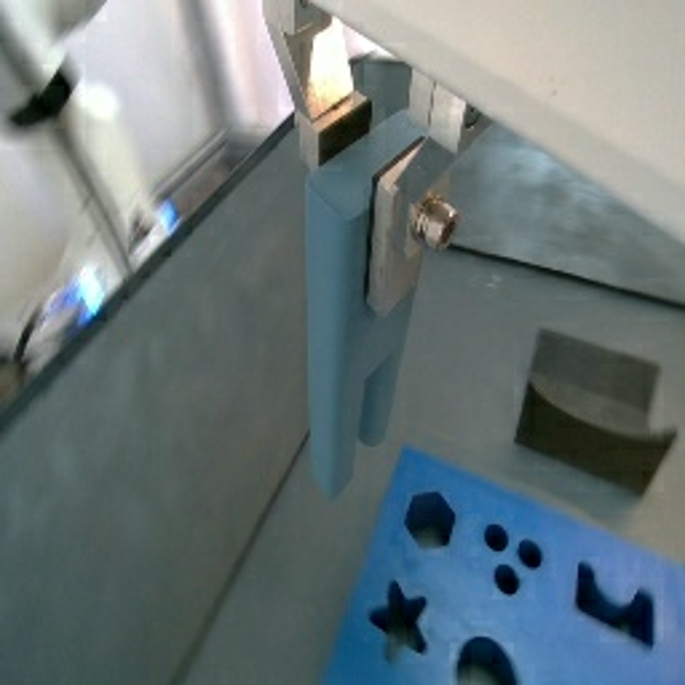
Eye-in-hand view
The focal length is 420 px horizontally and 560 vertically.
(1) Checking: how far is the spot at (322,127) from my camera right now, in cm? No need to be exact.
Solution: 12 cm or so.
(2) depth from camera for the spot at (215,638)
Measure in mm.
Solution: I'd estimate 380 mm.
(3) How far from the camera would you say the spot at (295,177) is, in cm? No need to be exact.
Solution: Depth: 54 cm.
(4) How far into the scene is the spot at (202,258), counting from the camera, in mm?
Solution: About 446 mm.
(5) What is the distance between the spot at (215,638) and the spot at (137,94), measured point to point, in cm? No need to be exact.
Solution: Somewhere around 89 cm.
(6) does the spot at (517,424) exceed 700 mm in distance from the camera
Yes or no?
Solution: no
